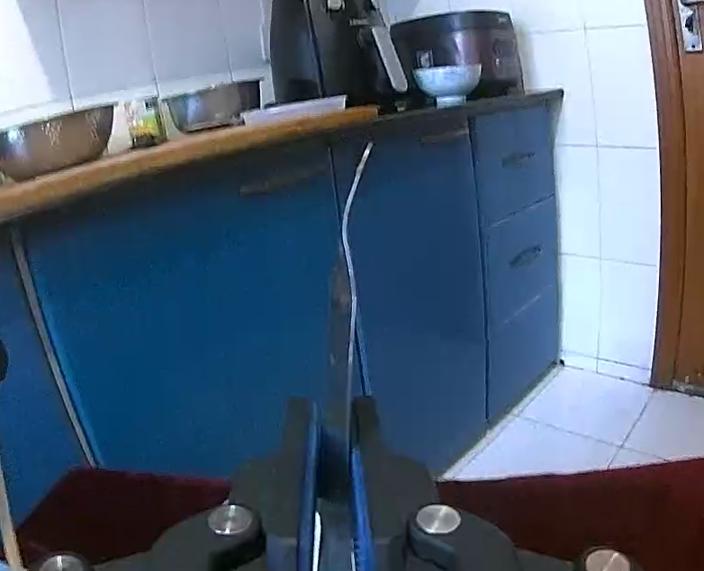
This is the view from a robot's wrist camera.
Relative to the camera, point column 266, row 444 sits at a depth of 0.816 metres.
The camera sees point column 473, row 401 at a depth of 1.240 metres.
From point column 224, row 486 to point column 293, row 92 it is 0.889 metres.
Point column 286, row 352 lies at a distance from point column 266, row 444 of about 0.149 metres.
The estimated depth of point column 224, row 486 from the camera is 0.423 metres.
